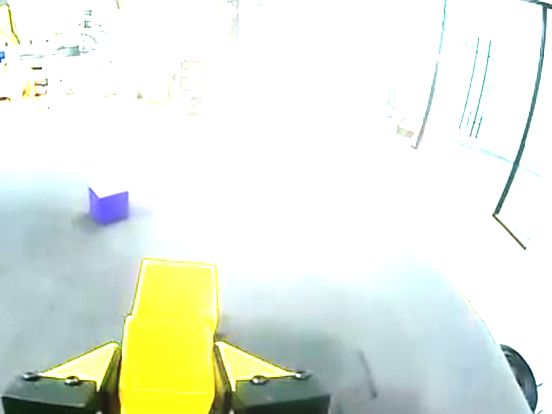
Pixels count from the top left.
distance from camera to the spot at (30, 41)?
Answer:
9.1 feet
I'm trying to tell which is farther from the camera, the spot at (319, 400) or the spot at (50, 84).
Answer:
The spot at (50, 84)
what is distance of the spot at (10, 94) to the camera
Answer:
9.4 feet
